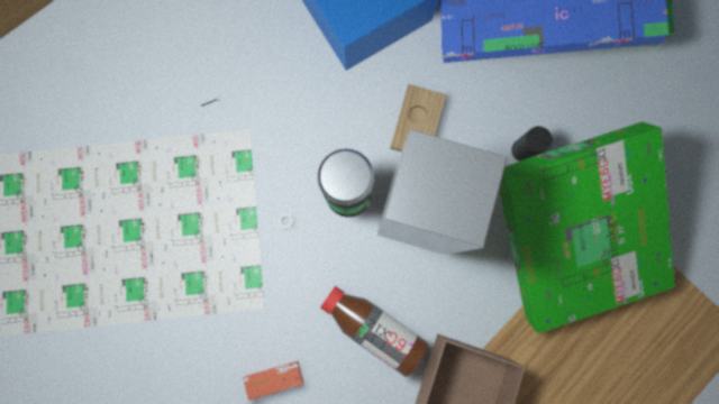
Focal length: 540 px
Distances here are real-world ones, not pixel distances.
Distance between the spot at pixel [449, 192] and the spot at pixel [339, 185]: 113 mm
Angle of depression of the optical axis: 83°
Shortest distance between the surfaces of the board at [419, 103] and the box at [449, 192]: 26 mm
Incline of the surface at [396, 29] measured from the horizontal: 90°
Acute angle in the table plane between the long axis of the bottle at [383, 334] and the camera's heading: 55°
